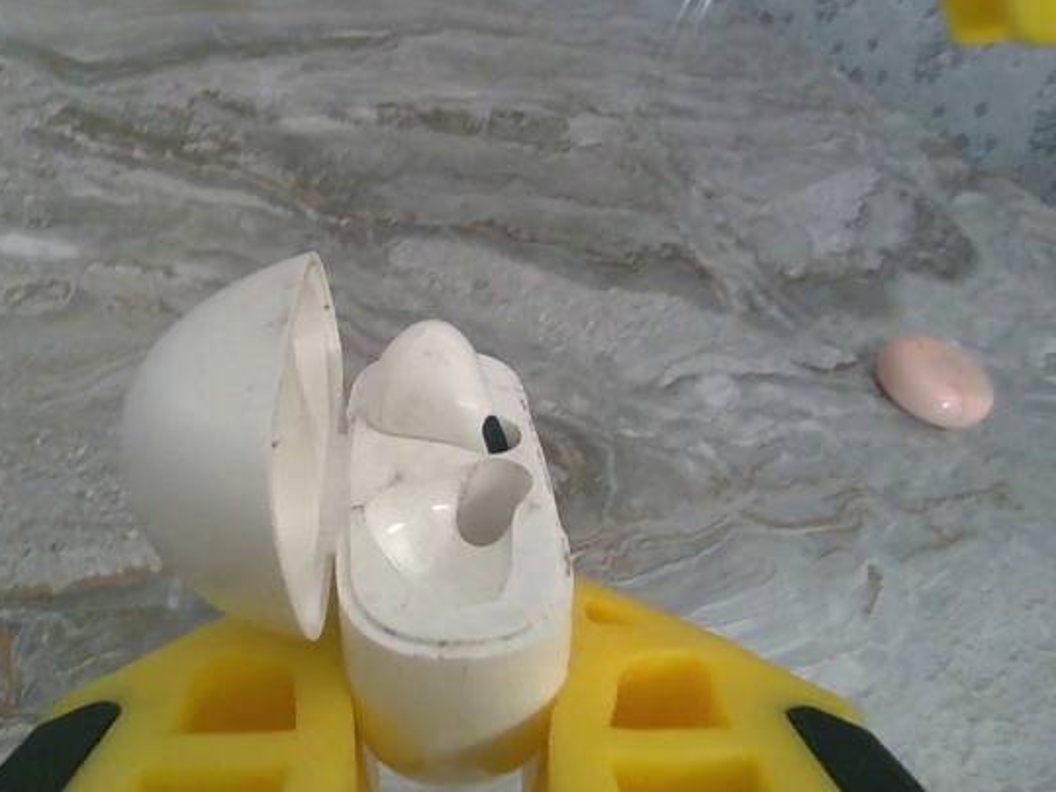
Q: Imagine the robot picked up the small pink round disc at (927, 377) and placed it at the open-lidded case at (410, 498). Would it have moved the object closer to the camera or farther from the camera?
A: closer
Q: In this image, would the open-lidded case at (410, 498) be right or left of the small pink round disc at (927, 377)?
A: left
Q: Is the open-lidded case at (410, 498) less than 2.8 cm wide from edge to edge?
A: no
